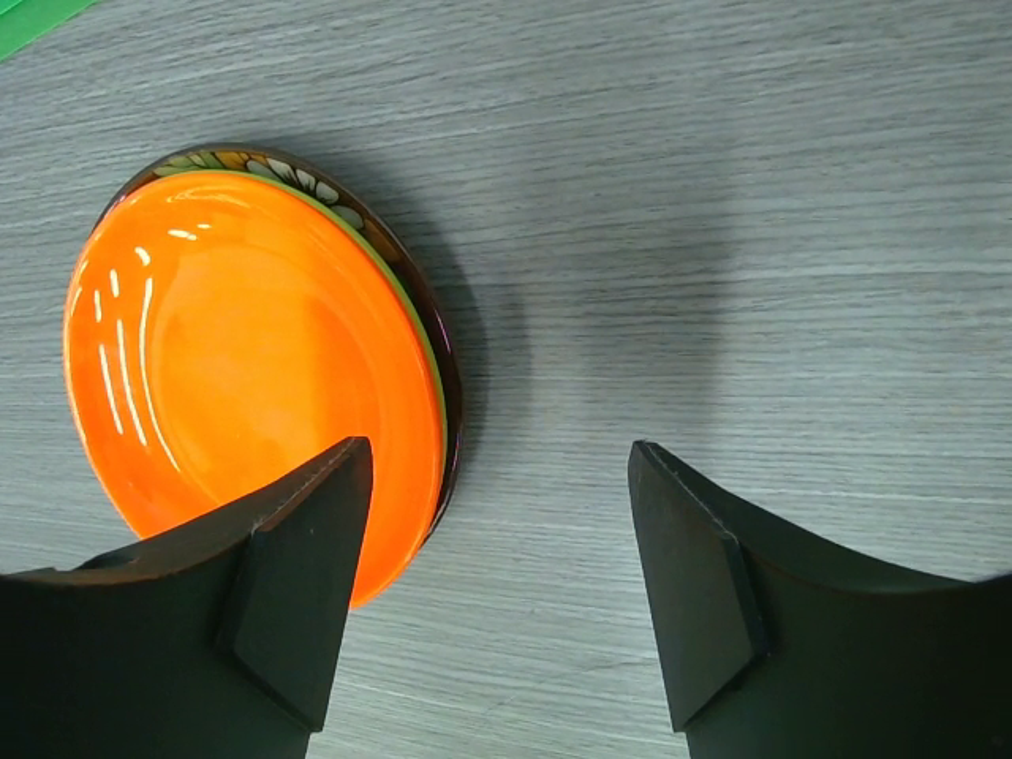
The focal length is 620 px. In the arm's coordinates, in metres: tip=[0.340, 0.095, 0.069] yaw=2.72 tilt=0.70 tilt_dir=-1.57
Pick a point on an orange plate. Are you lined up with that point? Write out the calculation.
Orange plate: pixel (237, 339)
Where the gripper would land, going straight down: (552, 397)
Offset right in the picture: about -0.106 m
Offset up in the picture: about 0.015 m
Picture right, in the arm's axes = (cos(yaw), sin(yaw)) = (cos(2.72), sin(2.72)) = (-0.912, 0.409)
Picture up, in the arm's axes = (-sin(yaw), cos(yaw)) = (-0.409, -0.912)
Move = offset right * picture right + offset up * picture up = -0.106 * (-0.912, 0.409) + 0.015 * (-0.409, -0.912) = (0.091, -0.057) m
New position = tip + move = (0.340, 0.095) + (0.091, -0.057) = (0.431, 0.038) m
Distance to move = sqrt(0.091^2 + (-0.057)^2) = 0.107 m
Lined up (within 0.02 m)? 0.107 >= 0.02, so no
